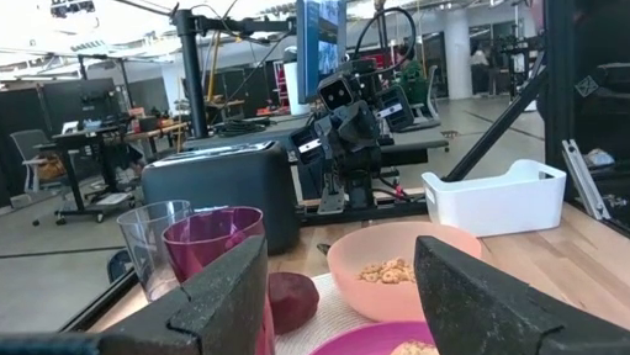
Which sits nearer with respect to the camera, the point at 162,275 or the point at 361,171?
the point at 162,275

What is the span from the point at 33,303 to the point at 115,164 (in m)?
2.614

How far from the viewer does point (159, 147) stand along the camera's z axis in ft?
16.653

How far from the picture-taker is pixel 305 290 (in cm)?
44.3

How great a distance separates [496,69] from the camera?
468.2cm

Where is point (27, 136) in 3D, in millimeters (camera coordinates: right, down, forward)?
(-3233, -464, 4388)

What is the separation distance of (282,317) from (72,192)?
5.069m

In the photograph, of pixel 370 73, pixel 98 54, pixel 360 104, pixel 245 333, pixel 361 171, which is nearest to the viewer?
pixel 245 333

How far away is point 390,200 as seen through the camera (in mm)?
809

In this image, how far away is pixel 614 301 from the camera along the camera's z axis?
1.376 ft

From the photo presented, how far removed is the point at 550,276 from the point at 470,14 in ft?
15.874

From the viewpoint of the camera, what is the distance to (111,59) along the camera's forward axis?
16.260 feet

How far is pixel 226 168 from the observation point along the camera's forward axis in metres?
0.617

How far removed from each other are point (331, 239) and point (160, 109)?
16.010 ft

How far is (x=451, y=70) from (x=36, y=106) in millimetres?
4902

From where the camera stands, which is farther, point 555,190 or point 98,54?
point 98,54

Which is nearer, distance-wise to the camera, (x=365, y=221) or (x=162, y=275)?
(x=162, y=275)

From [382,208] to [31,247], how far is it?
13.116 ft

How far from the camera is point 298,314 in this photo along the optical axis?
0.429 metres

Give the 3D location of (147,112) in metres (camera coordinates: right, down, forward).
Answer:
(-2.106, -0.811, 4.966)

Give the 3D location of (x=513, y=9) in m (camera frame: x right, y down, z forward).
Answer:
(2.248, -1.907, 4.574)

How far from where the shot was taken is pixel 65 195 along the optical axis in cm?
477.2

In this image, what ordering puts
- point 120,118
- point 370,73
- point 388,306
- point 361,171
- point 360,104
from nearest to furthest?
point 388,306
point 360,104
point 370,73
point 361,171
point 120,118
